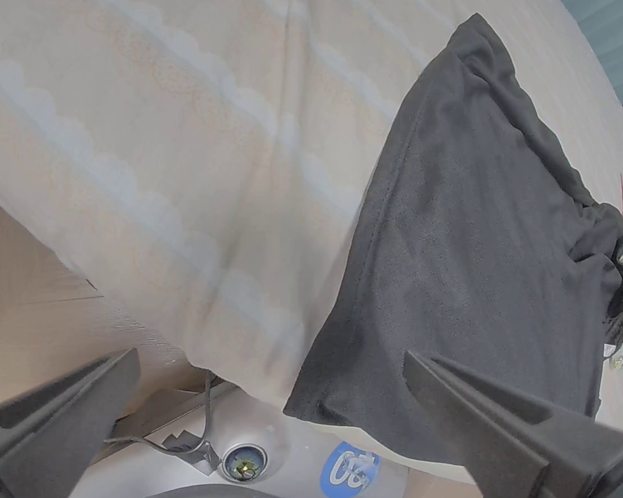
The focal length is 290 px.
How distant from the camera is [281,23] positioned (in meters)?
0.147

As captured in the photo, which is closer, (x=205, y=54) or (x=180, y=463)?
(x=205, y=54)

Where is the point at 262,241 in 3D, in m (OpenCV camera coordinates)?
(-0.024, -0.003, 0.140)

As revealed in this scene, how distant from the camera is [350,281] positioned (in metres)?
0.153

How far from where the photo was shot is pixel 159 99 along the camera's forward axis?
118 mm

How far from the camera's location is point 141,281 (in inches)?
4.78

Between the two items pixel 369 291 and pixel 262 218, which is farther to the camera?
pixel 369 291

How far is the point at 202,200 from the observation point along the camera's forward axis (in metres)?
0.128

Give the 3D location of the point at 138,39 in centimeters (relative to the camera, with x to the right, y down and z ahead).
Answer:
(-8.9, -11.0, 11.1)

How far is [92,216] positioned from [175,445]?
30.8 centimetres

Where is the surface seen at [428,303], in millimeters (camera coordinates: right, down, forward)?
(73, 35, 178)

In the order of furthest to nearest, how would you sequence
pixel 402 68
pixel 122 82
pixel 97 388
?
pixel 402 68 → pixel 122 82 → pixel 97 388

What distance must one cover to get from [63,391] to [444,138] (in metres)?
0.241

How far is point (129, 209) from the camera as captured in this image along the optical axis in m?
0.115

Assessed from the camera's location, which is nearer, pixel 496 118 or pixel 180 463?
pixel 496 118

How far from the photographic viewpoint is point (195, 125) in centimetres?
12.6

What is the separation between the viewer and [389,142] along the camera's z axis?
0.176 m

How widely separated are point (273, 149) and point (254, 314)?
84mm

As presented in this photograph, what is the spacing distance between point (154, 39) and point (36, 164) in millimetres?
90

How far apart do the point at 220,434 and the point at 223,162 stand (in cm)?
31.3

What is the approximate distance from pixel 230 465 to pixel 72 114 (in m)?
0.361

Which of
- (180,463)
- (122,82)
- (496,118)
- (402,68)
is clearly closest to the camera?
(122,82)

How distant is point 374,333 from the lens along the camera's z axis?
0.163m
